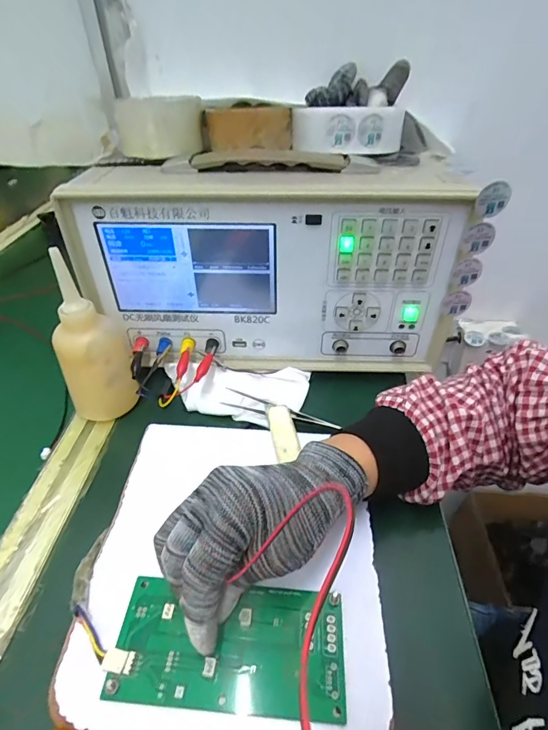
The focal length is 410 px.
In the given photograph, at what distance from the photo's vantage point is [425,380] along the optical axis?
0.34 m

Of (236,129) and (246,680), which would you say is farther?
(236,129)

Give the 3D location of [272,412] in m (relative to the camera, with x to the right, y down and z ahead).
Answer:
(-0.001, 0.044, 0.381)

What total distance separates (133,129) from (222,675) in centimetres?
43.8

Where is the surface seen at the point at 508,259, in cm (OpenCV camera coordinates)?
(31.4, -14.1, 54.4)

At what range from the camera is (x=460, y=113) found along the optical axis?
0.51m

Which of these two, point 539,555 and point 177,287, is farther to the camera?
point 539,555

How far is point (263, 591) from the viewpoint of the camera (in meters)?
0.26

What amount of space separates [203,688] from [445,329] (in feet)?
1.16

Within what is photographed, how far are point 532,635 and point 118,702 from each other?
22.9 cm

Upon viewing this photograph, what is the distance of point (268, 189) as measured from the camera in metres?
0.33

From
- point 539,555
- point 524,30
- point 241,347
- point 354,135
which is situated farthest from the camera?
point 539,555

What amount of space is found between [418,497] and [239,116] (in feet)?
1.18

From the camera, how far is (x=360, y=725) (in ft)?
0.71

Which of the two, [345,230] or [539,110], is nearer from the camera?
[345,230]

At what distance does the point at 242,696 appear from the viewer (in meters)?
0.23

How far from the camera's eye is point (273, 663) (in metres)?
0.24

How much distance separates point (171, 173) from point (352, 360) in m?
0.25

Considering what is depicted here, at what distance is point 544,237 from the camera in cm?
50.3

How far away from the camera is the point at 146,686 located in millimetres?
228

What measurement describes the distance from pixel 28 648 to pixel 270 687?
164 millimetres

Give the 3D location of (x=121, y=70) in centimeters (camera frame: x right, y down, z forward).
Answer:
(-16.0, -30.9, 42.5)

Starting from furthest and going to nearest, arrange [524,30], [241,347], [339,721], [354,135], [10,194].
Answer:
[10,194] → [241,347] → [354,135] → [524,30] → [339,721]
